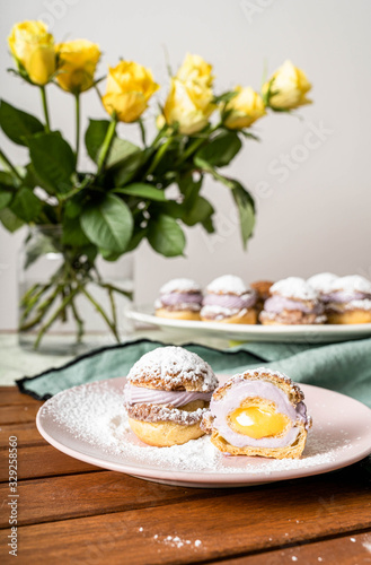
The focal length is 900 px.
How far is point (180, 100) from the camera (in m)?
0.998
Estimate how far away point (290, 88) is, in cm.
105.8
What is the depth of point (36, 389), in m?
0.903
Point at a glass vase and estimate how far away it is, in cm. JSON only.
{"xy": [70, 296], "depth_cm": 111.3}
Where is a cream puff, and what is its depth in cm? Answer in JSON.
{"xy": [258, 416], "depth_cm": 67.0}
